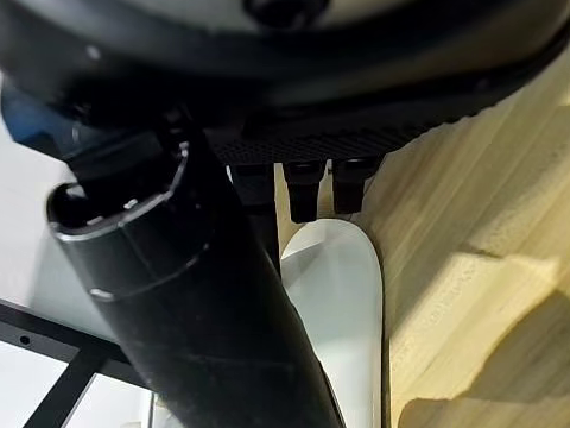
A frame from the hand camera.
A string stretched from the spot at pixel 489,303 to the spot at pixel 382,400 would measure 68 mm.
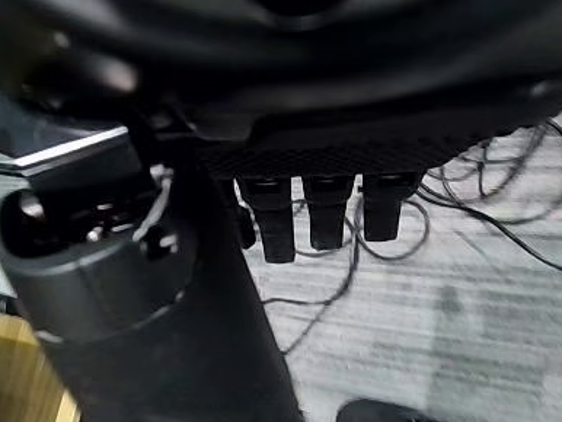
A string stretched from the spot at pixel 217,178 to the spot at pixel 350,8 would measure 36 mm.
